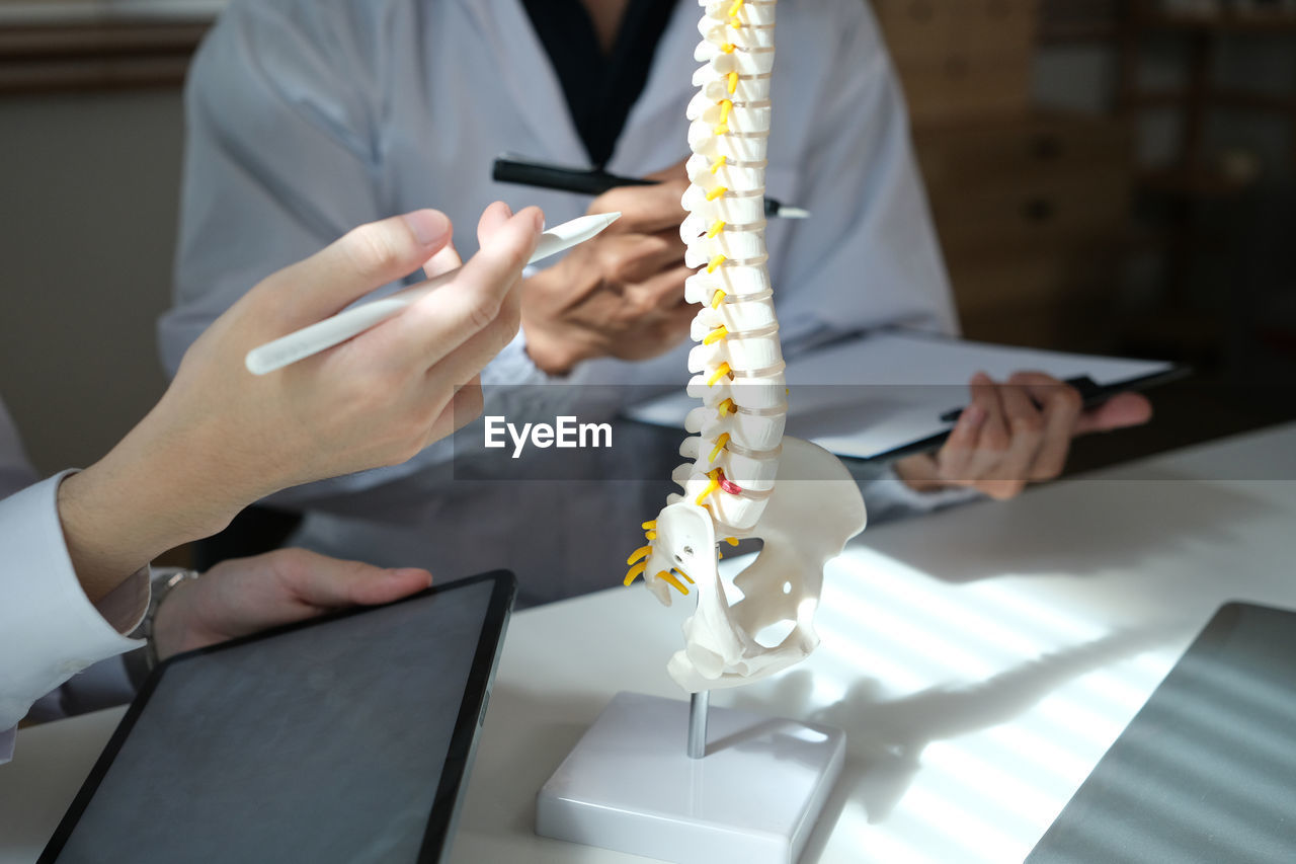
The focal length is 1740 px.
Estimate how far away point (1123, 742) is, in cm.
74.4
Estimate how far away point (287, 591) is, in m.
0.788
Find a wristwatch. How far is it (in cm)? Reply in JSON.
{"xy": [147, 623], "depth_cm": 83.1}
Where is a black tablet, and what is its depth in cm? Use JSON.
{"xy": [301, 739], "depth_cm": 68.9}
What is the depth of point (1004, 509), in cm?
99.4
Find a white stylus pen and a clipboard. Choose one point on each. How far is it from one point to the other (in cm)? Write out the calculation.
White stylus pen: at (398, 301), depth ≈ 61.8 cm
Clipboard: at (912, 387), depth ≈ 97.6 cm
Difference across the image ≈ 23.8 cm
Depth difference = 97.6 - 61.8 = 35.8 cm
Distance = √(difference across the image² + depth difference²) = √(23.8² + 35.8²) = 43.0 cm
